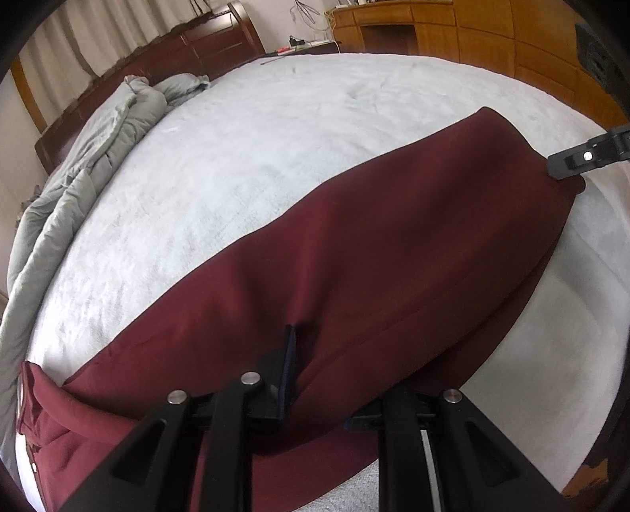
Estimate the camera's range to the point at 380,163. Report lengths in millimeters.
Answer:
151 millimeters
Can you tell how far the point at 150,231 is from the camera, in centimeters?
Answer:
26 centimeters
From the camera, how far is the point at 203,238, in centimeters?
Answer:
21 centimeters
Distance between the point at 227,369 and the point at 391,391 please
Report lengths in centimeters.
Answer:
8 centimeters
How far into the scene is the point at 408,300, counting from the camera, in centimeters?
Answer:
10 centimeters
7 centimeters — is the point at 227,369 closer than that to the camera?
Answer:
no
